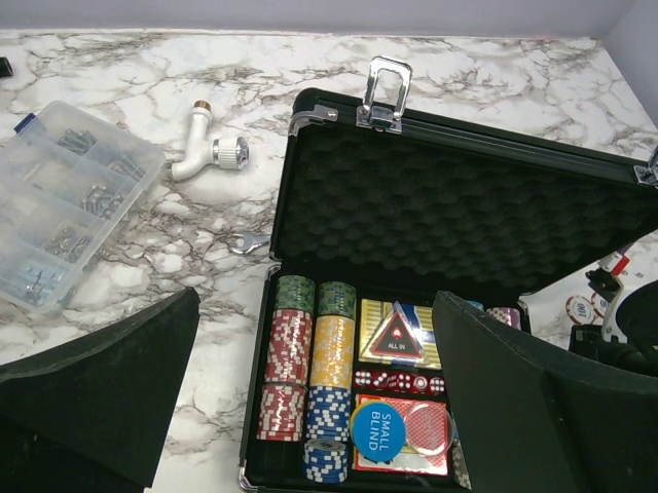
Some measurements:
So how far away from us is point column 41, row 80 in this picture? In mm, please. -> Depth: 488 millimetres.
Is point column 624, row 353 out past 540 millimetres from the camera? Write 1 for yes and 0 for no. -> 0
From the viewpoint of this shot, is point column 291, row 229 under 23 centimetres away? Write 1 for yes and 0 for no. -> 0
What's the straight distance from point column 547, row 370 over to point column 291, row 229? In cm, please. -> 31 centimetres or so.
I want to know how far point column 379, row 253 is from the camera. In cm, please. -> About 41 centimetres from the camera.
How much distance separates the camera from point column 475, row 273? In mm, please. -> Point column 475, row 273 sits about 430 millimetres away.
